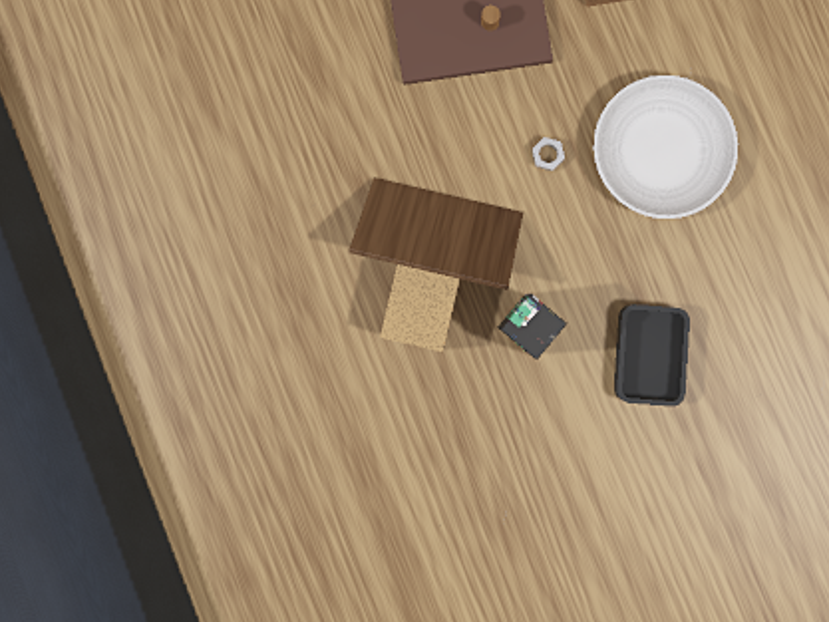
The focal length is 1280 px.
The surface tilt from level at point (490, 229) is 44°.
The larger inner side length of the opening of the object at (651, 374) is 7.5 centimeters.
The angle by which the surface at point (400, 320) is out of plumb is 90°.
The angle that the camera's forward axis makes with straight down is 2°.
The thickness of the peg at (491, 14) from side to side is 1.6 centimeters.
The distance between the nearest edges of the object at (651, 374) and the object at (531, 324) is 5.3 centimeters.
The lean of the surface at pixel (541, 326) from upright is 90°.
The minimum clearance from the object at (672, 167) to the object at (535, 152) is 2.8 centimeters.
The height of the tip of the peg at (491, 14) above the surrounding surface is 3.0 centimeters.
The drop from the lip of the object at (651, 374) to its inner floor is 2.0 centimeters.
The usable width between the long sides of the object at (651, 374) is 4.9 centimeters.
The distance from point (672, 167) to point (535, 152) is 12.2 centimeters.
